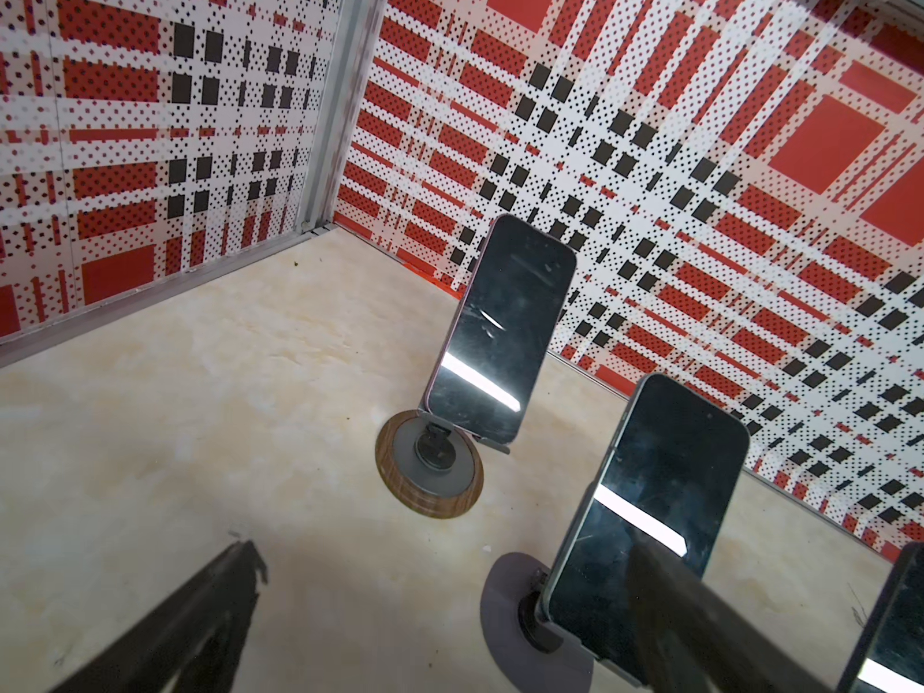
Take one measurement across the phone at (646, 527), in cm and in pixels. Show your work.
Actual size ~ 14.5 cm
Opposite edges: (588, 649), (707, 401)
Size in the image = sqrt((707 - 588)**2 + (649 - 401)**2) = 275 px
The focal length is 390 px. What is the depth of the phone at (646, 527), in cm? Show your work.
Distance from the camera = focal length * actual size / size in the image = 390 * 14.5 / 275 = 20.6 cm
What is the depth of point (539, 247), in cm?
28.6
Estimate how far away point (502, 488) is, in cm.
33.6
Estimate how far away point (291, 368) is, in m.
0.337
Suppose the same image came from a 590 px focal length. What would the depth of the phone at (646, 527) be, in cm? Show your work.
Distance from the camera = focal length * actual size / size in the image = 590 * 14.5 / 275 = 31.1 cm
